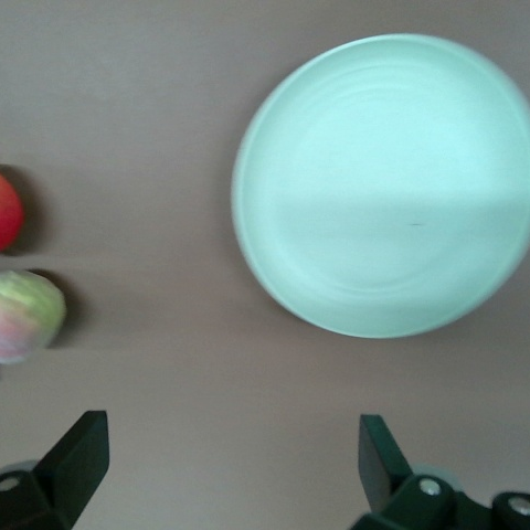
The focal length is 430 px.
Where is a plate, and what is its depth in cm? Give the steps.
Location: (389, 183)
Edge pixels: (389, 34), (389, 337)
Span in the image = 337 - 34 = 303 px
Real span: about 22.8 cm
Distance from the camera = focal length * real span / span in the image = 430 * 22.8 / 303 = 32.4 cm
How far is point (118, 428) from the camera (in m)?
0.424
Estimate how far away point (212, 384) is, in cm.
40.3
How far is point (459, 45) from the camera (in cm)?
31.0
